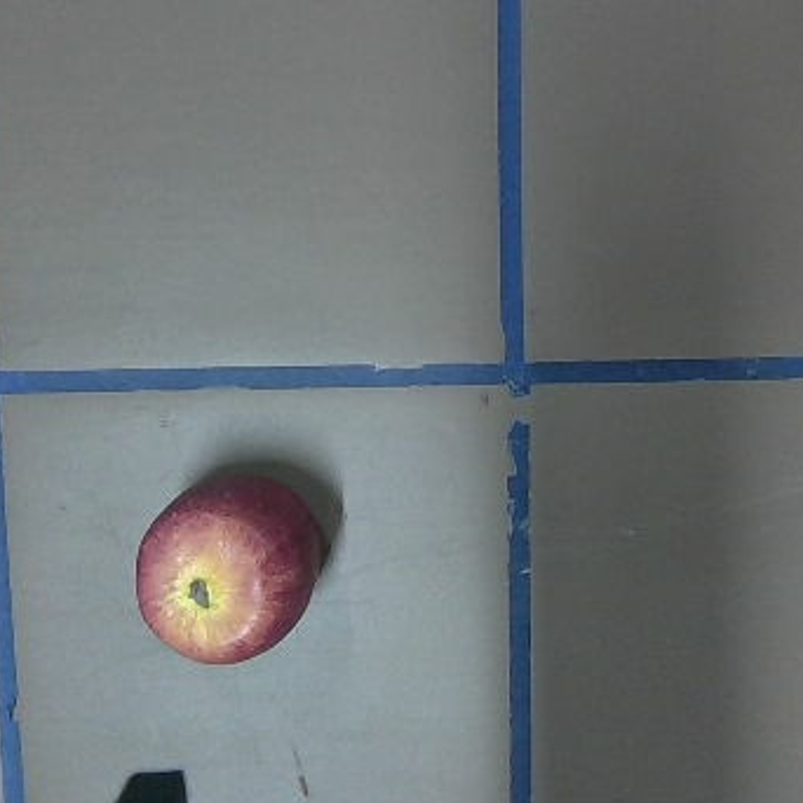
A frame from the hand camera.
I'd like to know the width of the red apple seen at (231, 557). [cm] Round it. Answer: 8 centimetres
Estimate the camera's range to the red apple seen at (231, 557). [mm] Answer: 437 millimetres
